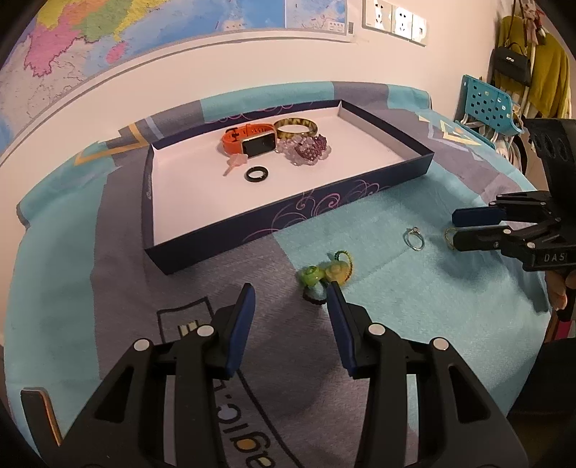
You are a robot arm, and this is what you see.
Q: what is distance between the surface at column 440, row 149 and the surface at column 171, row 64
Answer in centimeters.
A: about 44.3 cm
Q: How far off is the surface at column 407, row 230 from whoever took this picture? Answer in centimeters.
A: about 17.2 cm
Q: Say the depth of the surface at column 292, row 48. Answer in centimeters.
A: about 29.3 cm
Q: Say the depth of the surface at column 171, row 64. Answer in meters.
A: about 0.229 m
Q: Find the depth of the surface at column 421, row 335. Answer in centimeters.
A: about 11.5 cm
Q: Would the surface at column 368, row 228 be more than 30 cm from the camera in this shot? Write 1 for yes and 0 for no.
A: 0
